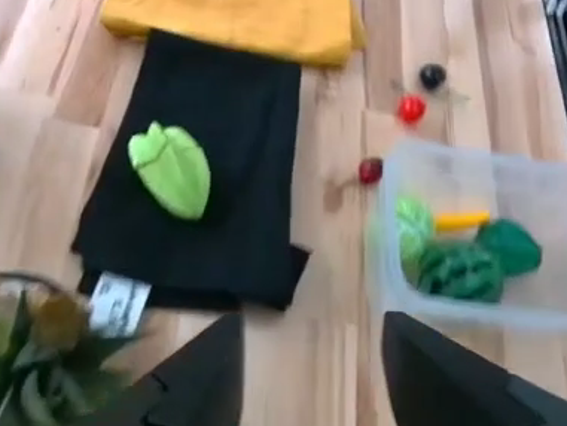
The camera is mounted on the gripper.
Quick check: the black cloth wider than 11 cm?
yes
Am I right that the lime-green toy fruit @ [167, 157] is wider than 7 cm?
no
Need the closer of the red cherry @ [412, 106] and the black cloth to the camera.
the black cloth
Quick question, how long is the lime-green toy fruit @ [167, 157]?
7.2 cm
depth from camera for the lime-green toy fruit @ [167, 157]
34.5 cm
